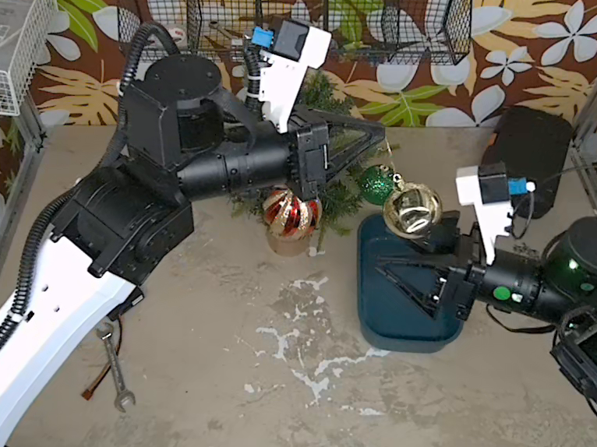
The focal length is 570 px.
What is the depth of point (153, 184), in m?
0.455
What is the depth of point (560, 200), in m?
1.108
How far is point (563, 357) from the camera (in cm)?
52.2
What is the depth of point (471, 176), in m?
0.541
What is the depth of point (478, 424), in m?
0.858
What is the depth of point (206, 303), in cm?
99.1
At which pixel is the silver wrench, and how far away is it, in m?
(104, 331), 0.941 m
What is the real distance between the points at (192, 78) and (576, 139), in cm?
110.9
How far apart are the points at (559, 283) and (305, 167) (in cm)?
26.0
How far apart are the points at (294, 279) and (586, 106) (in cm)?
73.5
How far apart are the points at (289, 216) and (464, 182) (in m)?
0.235
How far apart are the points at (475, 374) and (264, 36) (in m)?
0.690
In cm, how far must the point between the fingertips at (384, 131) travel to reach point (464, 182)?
9.4
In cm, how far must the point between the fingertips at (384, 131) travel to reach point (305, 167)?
10.3
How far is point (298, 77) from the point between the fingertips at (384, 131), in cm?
10.4
